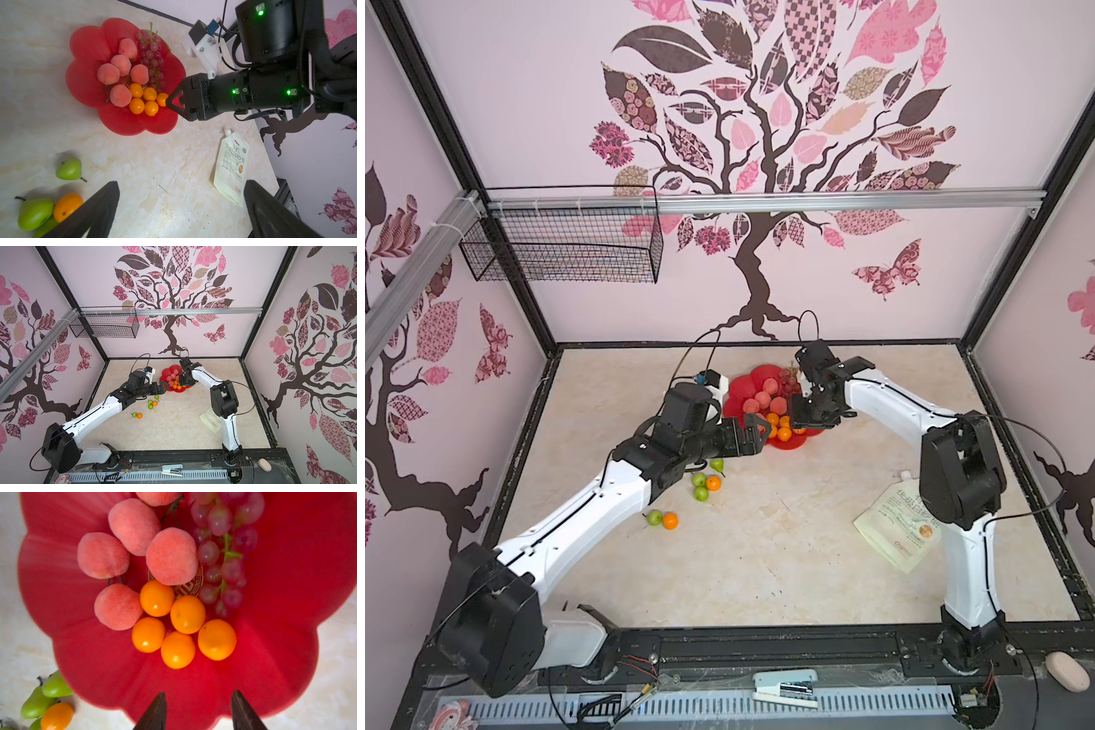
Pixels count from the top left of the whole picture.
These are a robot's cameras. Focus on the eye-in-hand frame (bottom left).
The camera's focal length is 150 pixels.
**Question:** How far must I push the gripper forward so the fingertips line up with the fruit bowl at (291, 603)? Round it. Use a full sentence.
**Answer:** The approach depth from the fingertips to the fruit bowl at (291, 603) is about 3 cm.

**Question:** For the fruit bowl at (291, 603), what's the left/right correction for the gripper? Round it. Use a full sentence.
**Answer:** I need to move sideways to line up with the fruit bowl at (291, 603), and the move is 6 cm right.

